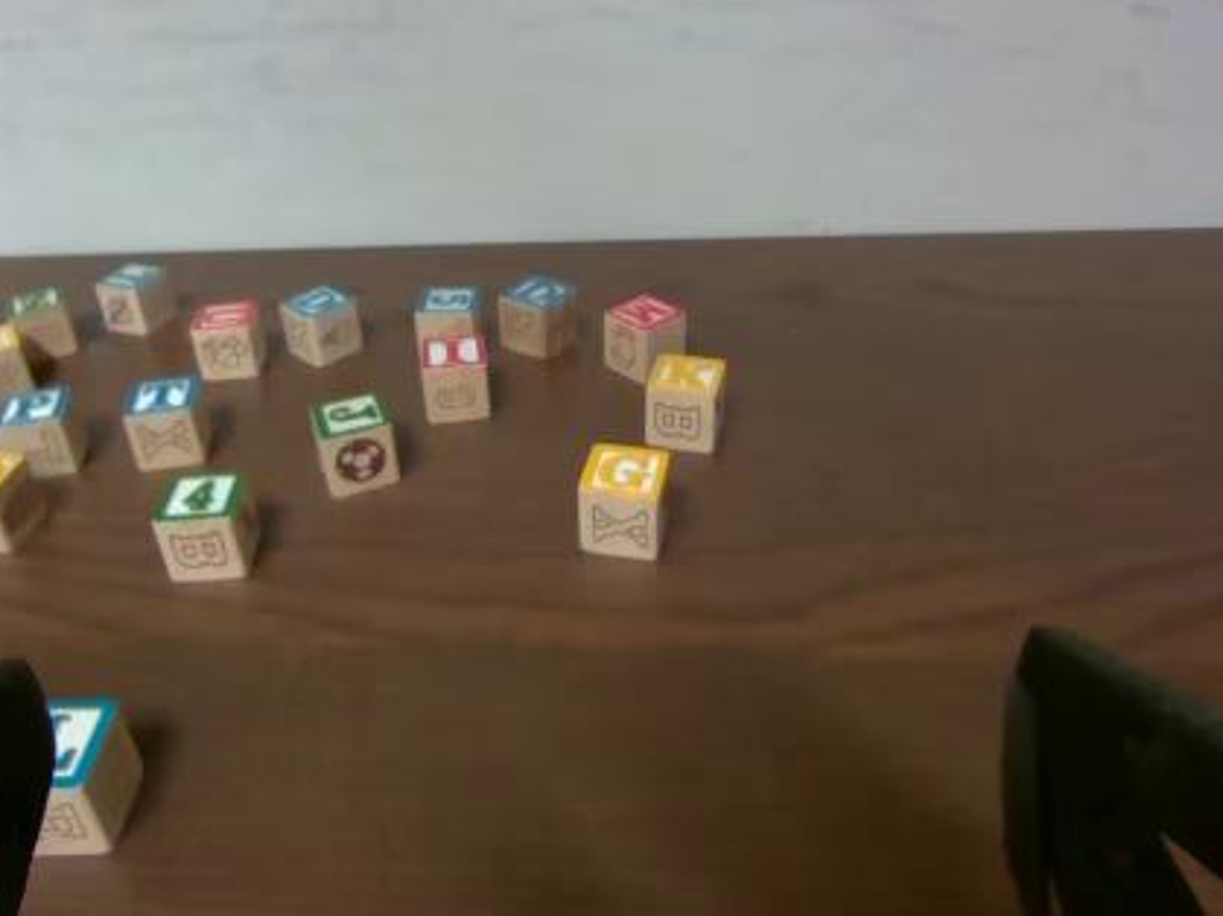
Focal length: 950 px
Input: the depth at the wooden letter block near x=623, y=476, in cm?
Output: Depth: 34.7 cm.
Input: How much jaw opening does the wooden letter block near x=623, y=476 require, in cm?
Output: Best guess: 3.0 cm.
